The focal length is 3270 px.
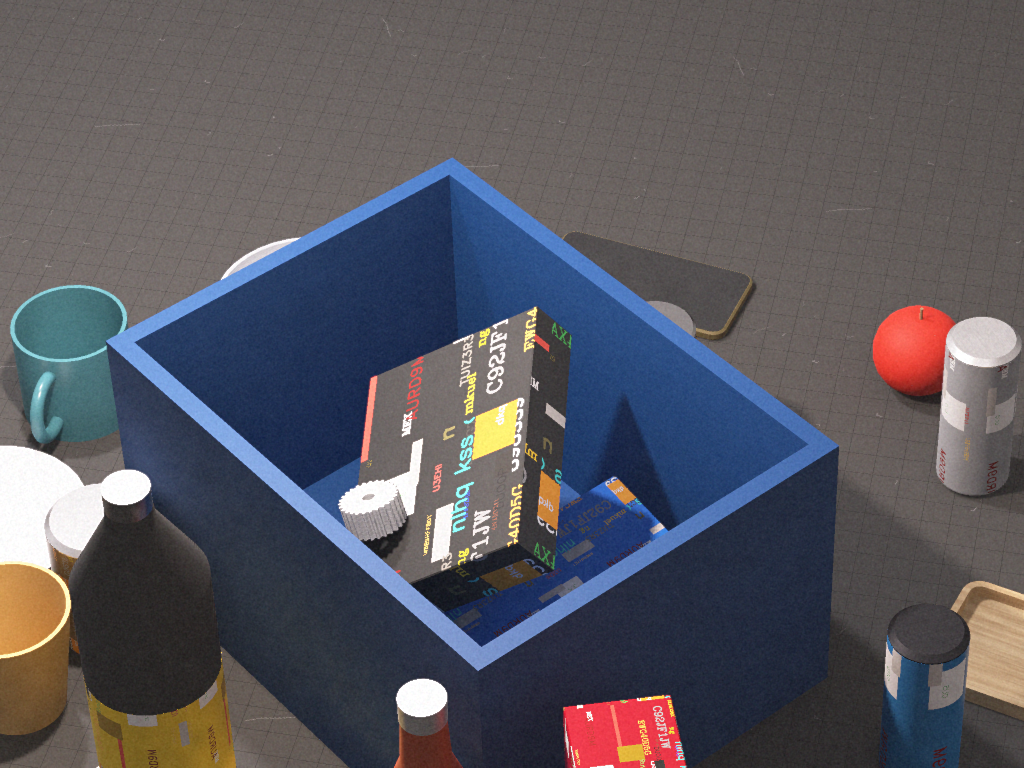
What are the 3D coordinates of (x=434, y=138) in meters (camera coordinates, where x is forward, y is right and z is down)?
(2.718, -0.064, -0.204)

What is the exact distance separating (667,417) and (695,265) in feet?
1.166

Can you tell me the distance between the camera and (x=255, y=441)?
234.3 cm

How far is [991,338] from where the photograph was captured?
2.311m

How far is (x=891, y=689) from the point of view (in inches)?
83.68

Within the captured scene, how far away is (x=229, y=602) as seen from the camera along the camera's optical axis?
224.6 centimetres

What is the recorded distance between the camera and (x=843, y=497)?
238.8 cm

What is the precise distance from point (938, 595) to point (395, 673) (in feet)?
1.462

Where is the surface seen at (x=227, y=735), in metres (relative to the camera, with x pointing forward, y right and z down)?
(2.107, -0.183, 0.227)

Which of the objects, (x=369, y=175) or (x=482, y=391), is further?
(x=369, y=175)

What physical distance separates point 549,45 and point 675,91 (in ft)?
0.414

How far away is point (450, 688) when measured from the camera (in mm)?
2018

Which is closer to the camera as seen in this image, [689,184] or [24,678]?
[24,678]

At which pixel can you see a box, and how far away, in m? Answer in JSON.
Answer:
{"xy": [473, 458], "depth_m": 2.154}

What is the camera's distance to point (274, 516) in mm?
2114

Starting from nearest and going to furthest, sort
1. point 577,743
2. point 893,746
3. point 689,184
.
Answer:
point 577,743 < point 893,746 < point 689,184

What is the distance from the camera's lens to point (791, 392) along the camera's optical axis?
2.474 m

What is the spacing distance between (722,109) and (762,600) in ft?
2.281
